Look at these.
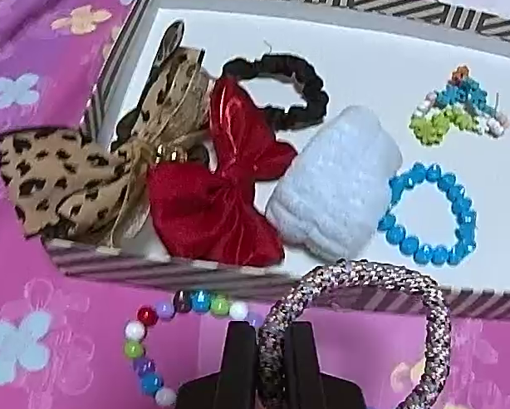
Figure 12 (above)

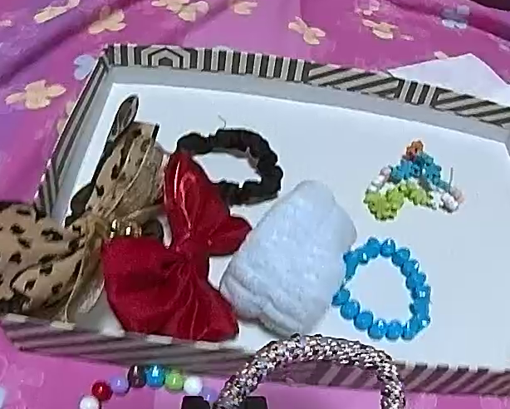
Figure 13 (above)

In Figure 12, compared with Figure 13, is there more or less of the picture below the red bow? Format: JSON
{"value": "more"}
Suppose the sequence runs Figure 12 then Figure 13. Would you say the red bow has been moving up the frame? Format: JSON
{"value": "no"}
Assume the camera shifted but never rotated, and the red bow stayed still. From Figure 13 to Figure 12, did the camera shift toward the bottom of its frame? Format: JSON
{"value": "yes"}
